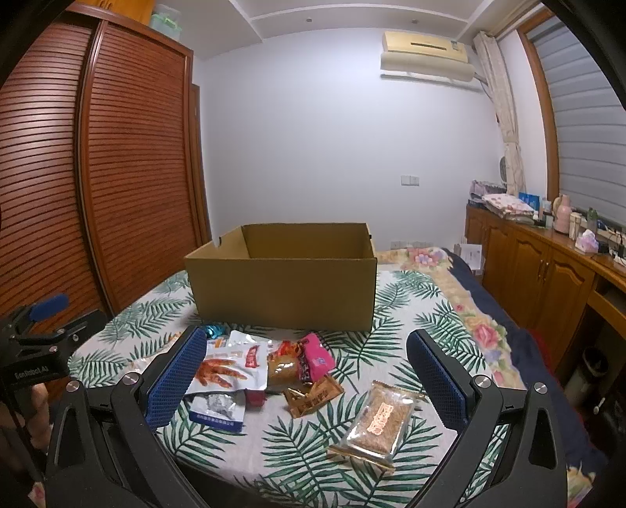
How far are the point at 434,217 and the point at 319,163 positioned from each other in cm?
116.7

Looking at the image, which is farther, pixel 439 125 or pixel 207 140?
pixel 207 140

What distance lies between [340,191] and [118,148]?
176.2 cm

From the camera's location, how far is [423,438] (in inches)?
6.70

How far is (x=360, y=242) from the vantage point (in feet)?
1.764

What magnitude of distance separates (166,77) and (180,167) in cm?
54.1

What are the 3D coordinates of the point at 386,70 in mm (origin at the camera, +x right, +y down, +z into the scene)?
(710, -1668, 1549)

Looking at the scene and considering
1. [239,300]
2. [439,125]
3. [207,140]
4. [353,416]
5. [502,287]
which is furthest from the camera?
[207,140]

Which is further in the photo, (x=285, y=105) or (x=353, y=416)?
(x=285, y=105)

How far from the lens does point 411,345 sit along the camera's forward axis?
0.335 feet

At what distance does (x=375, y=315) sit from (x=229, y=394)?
27.4 cm

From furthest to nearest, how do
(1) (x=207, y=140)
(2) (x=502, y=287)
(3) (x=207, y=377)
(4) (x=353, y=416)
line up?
1. (1) (x=207, y=140)
2. (2) (x=502, y=287)
3. (3) (x=207, y=377)
4. (4) (x=353, y=416)

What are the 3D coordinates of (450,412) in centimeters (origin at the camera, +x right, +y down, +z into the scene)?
(5.1, 5.4, 6.1)

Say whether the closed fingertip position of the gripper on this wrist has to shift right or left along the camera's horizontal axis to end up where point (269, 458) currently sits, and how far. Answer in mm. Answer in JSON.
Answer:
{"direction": "left", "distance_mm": 36}

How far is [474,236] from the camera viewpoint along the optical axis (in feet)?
5.789

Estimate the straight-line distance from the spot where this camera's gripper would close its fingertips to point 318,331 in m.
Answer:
0.251

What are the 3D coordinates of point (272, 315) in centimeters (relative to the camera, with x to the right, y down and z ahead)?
(-5.4, 8.9, 37.4)

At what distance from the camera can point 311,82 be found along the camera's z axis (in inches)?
68.76

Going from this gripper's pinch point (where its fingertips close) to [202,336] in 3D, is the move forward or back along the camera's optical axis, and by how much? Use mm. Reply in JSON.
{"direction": "back", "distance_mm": 26}

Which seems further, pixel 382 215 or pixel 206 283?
pixel 382 215

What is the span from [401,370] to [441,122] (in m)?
2.254

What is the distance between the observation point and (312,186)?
6.881ft

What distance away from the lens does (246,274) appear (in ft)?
1.153

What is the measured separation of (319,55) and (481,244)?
2212 mm

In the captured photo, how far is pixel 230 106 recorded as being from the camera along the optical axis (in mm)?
1926

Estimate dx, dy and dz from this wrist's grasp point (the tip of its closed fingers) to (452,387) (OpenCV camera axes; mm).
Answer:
(50, 8, -65)

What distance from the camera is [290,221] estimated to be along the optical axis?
224.7cm
